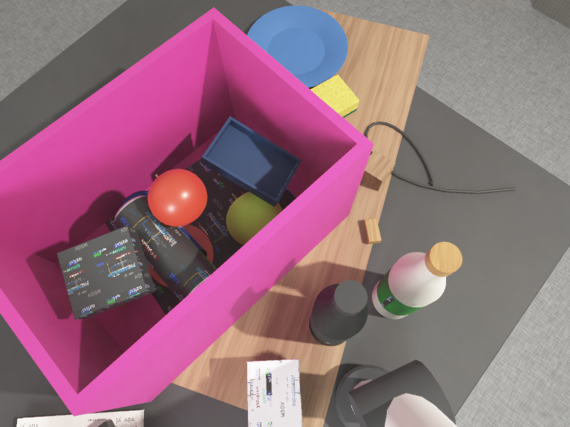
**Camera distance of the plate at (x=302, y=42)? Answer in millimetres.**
779 mm

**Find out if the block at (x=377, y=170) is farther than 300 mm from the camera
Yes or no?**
yes

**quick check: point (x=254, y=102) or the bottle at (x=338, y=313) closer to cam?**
the bottle at (x=338, y=313)

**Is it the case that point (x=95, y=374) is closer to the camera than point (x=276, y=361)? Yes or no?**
yes

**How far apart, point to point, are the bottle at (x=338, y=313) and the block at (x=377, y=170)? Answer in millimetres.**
296 mm

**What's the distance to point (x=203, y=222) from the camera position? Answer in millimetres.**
640 mm

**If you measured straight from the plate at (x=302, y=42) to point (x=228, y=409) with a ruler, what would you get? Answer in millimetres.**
605 mm

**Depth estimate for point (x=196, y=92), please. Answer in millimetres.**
604 mm

